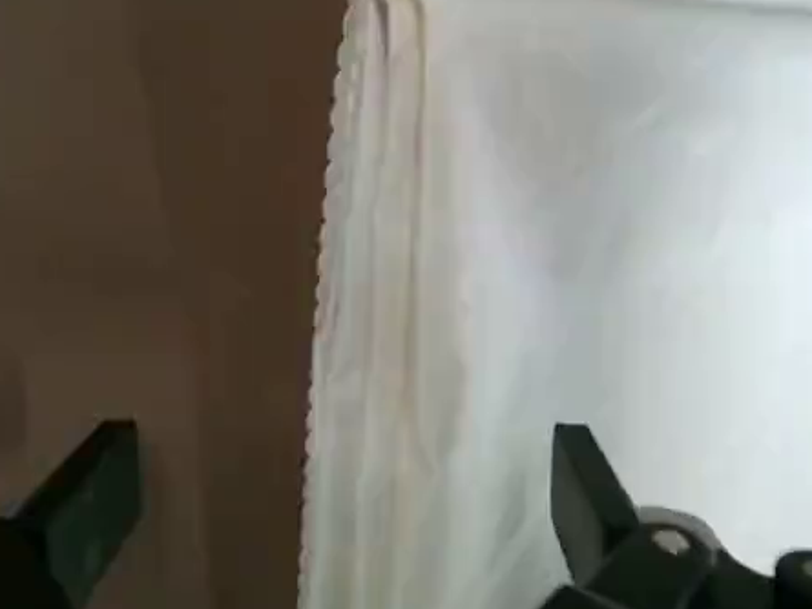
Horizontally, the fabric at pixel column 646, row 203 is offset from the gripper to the right.
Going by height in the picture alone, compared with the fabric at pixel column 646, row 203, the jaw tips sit lower.
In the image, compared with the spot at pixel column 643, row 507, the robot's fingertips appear higher.
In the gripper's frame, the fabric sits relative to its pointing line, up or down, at 1.8 inches up.
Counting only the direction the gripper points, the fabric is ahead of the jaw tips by 2.0 inches.
